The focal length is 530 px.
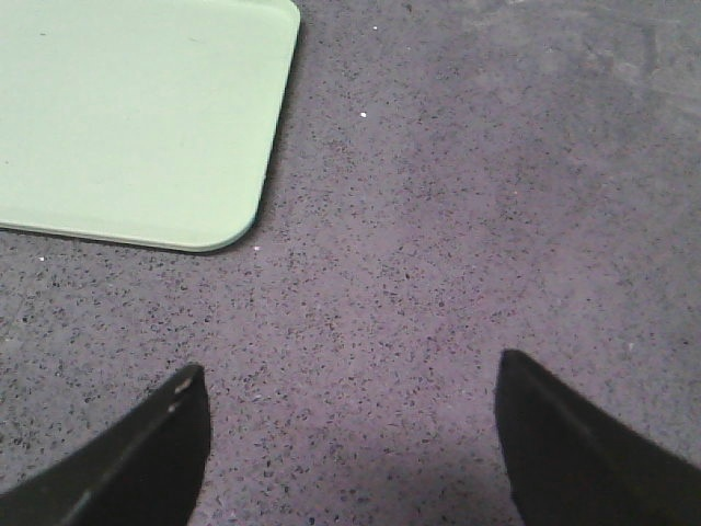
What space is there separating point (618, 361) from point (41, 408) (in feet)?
1.003

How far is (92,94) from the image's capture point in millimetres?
386

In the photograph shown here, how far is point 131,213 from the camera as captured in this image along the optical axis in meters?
0.333

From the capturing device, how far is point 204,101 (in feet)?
1.290

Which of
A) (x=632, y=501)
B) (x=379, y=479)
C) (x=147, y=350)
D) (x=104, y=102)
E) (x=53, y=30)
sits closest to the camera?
(x=632, y=501)

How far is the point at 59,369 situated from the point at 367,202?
201 mm

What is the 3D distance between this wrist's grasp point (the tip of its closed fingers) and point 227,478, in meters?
0.168

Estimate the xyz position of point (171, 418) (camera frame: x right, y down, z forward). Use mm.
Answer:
(-31, 28, 92)

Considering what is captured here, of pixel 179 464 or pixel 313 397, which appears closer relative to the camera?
pixel 179 464

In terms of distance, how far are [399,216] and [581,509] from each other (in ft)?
0.913

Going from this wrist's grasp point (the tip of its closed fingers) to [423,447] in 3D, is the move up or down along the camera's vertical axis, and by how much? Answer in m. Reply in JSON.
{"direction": "down", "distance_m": 0.066}

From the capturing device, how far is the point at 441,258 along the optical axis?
33.5cm

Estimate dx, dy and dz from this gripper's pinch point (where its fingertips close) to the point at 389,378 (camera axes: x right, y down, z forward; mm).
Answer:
(18, 36, 171)

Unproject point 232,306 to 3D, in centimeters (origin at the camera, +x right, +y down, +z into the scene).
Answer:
(-6.9, 3.1, 30.5)

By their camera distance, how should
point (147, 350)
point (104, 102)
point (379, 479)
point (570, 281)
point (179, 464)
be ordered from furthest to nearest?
1. point (104, 102)
2. point (570, 281)
3. point (147, 350)
4. point (379, 479)
5. point (179, 464)

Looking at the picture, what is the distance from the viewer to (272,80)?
411mm

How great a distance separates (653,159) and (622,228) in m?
0.078

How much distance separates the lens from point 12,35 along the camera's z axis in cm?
41.2

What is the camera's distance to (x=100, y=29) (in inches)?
16.80

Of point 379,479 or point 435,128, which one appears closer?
point 379,479

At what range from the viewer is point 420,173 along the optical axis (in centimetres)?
37.4

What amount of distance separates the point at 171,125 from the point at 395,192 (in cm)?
16.4

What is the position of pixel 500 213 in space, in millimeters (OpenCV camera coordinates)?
(97, -26, 359)

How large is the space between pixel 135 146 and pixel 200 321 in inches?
5.58

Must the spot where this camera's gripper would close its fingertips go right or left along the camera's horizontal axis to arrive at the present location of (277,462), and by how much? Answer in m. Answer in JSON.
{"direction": "left", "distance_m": 0.038}

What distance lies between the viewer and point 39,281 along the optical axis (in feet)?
0.999

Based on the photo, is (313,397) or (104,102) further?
(104,102)
